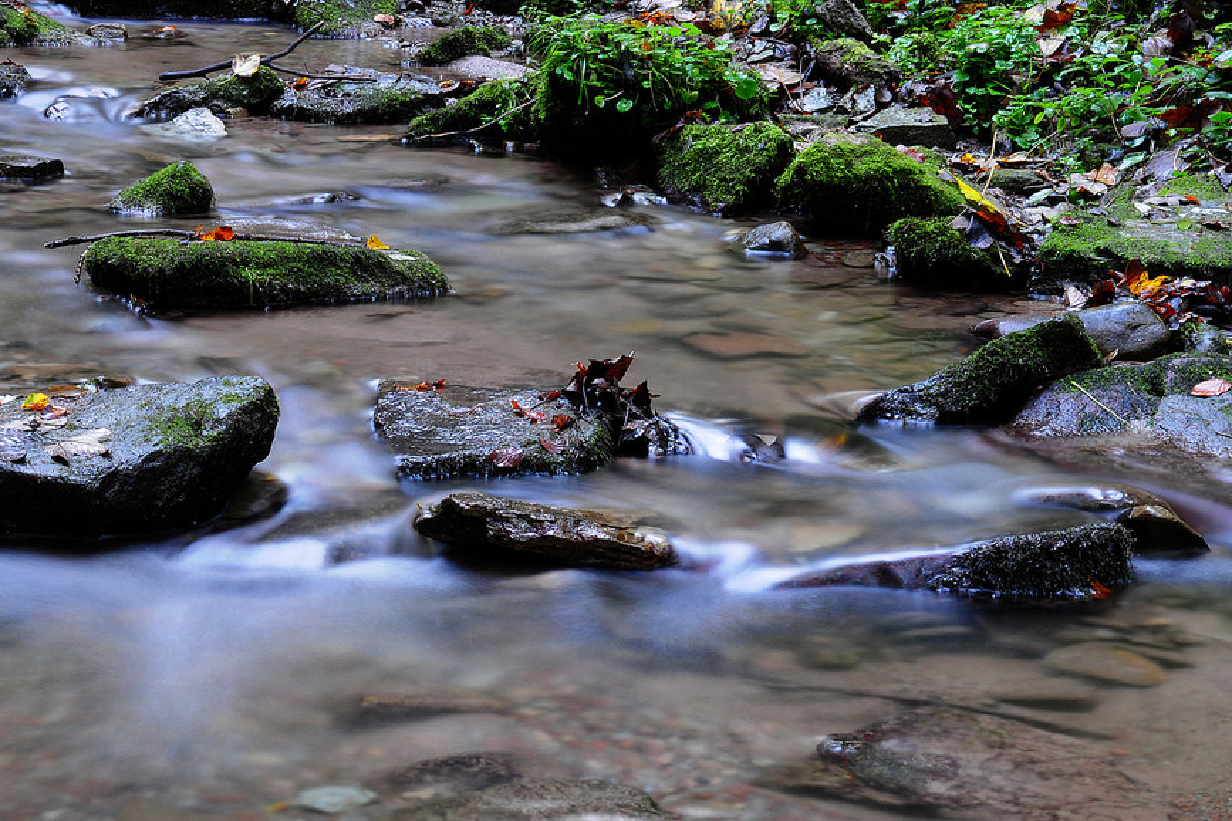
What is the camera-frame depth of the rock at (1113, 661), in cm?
303.9
